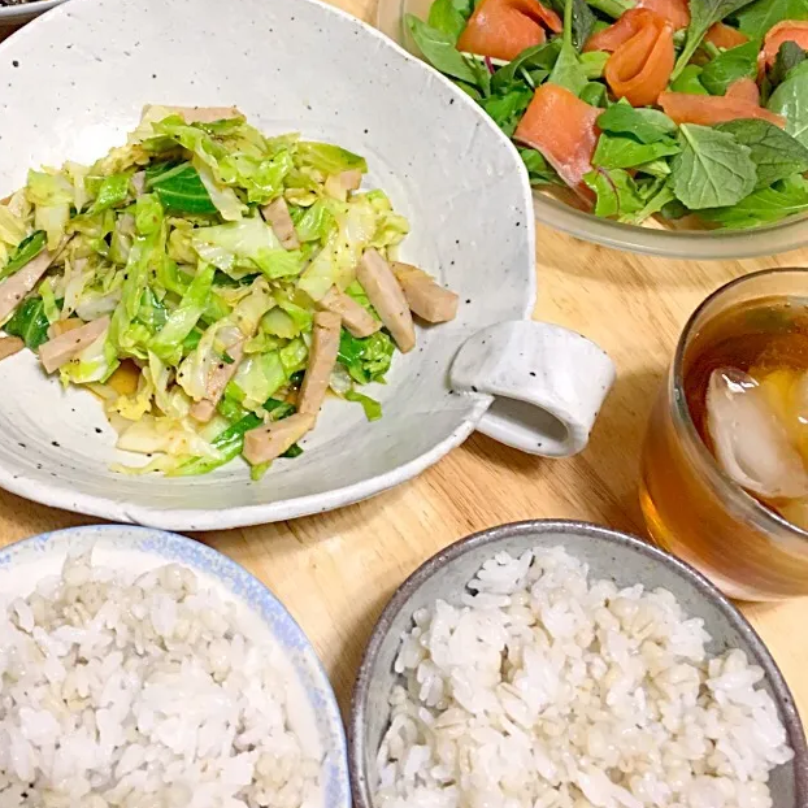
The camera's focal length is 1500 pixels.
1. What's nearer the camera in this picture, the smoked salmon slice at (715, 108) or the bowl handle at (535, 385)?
The bowl handle.
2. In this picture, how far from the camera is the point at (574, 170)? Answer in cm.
54.0 centimetres.
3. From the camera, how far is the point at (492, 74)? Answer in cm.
57.0 centimetres.
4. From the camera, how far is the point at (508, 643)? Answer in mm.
423 millimetres.
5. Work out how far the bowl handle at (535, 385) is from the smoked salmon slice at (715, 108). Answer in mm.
167 millimetres.
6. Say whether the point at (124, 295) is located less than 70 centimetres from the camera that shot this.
Yes.
